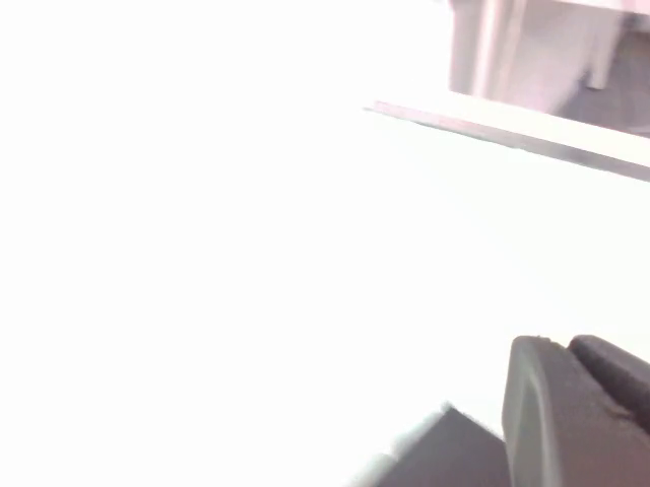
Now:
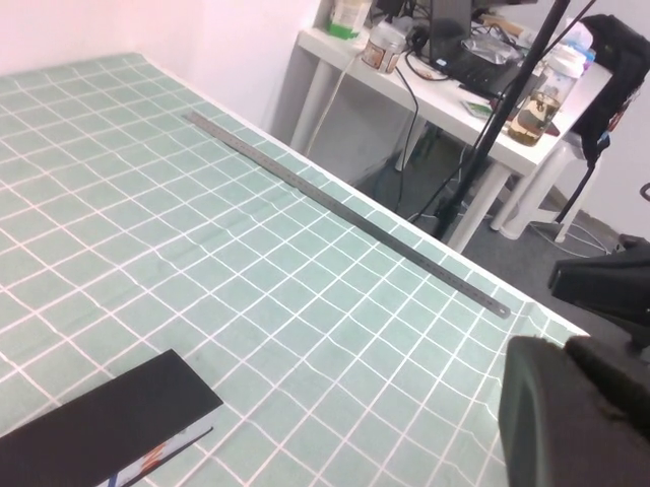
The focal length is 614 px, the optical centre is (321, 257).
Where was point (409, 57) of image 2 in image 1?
out of view
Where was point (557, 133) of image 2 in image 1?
out of view
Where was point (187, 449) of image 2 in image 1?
out of view
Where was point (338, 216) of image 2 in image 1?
[588, 169]
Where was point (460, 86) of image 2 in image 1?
out of view
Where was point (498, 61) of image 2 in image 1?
out of view
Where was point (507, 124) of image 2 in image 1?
out of view
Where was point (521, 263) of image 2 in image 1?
out of view
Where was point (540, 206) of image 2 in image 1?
out of view
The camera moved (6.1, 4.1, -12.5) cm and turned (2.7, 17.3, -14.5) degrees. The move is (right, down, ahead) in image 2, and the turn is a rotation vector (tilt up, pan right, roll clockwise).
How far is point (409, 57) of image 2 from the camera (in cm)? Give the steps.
Same point in image 1: out of view, so can't triangulate
Depth ≈ 142.2 cm
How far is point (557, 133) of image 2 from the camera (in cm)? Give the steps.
Same point in image 1: out of view, so can't triangulate
Depth ≈ 136.5 cm
